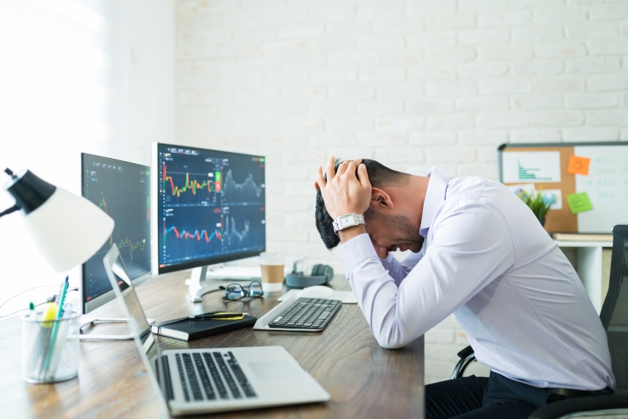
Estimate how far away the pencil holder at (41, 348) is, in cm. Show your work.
Edge pixels: (65, 306), (65, 380)
True size ≈ 13.2 cm
Size in pixels = 380 - 306 = 74 px
Focal length ≈ 560 px
Depth = focal length * true size / size in pixels = 560 * 13.2 / 74 = 99.9 cm
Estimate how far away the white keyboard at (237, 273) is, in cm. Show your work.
Edge pixels: (206, 272), (261, 272)
True size ≈ 21.2 cm
Size in pixels = 261 - 206 = 55 px
Depth = focal length * true size / size in pixels = 560 * 21.2 / 55 = 215.9 cm
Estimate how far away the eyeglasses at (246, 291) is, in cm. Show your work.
Edge pixels: (222, 296), (263, 292)
True size ≈ 13.3 cm
Size in pixels = sqrt((263 - 222)^2 + (296 - 292)^2) = 41 px
Depth = focal length * true size / size in pixels = 560 * 13.3 / 41 = 181.7 cm
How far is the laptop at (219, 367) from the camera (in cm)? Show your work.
Edge pixels: (103, 262), (329, 400)
True size ≈ 44.3 cm
Size in pixels = sqrt((329 - 103)^2 + (400 - 262)^2) = 265 px
Depth = focal length * true size / size in pixels = 560 * 44.3 / 265 = 93.6 cm
